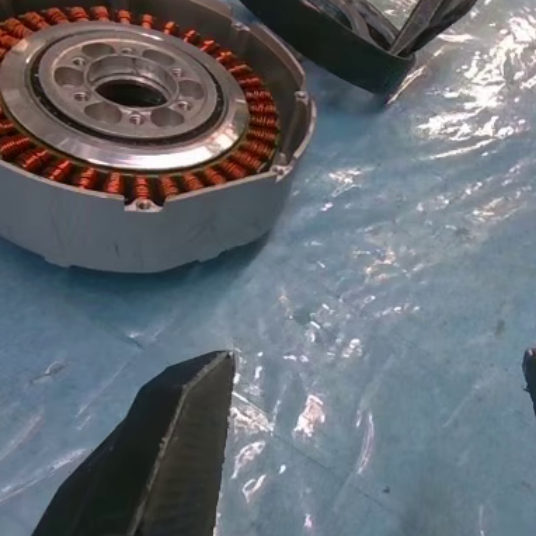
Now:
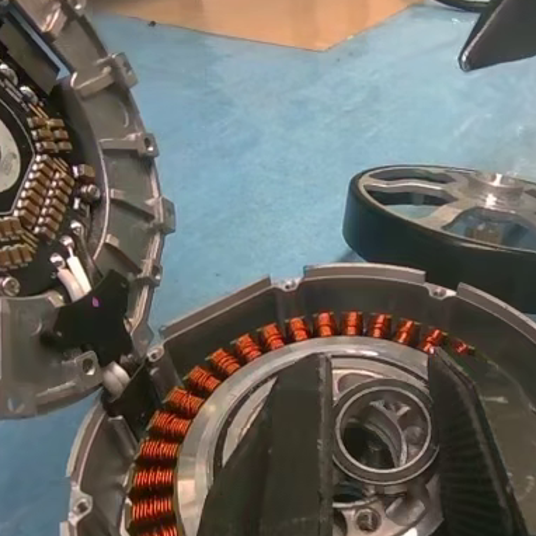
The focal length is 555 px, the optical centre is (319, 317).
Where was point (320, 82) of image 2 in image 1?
out of view
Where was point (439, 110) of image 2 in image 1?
out of view
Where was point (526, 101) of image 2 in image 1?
out of view
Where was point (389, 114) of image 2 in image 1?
out of view
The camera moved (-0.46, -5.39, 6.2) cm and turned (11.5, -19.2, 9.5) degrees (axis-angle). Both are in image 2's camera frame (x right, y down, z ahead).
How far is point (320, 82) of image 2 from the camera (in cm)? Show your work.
Match in image 1: out of view, so can't triangulate
Depth by eye ≈ 29.7 cm
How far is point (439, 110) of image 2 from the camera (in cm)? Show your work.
Match in image 1: out of view, so can't triangulate
Depth by eye ≈ 26.8 cm
